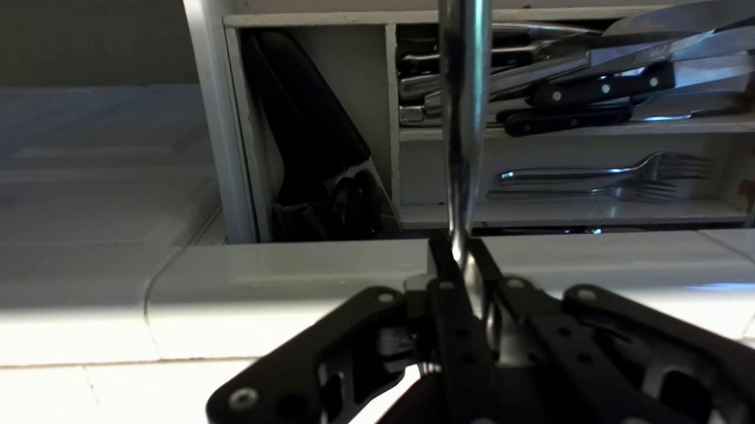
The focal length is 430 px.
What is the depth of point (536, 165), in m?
0.373
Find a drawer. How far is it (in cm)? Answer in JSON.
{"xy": [350, 43], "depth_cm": 31.1}
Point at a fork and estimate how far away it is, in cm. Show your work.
Position in the image: (667, 165)
Opposite edges: (503, 171), (714, 163)
Span in pixels = √((714 - 503)² + (171 - 163)²) = 211 px
Physical span ≈ 18.1 cm
Depth = focal length × physical span / span in pixels = 430 × 18.1 / 211 = 36.9 cm
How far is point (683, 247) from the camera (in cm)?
24.1
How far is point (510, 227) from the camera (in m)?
0.376
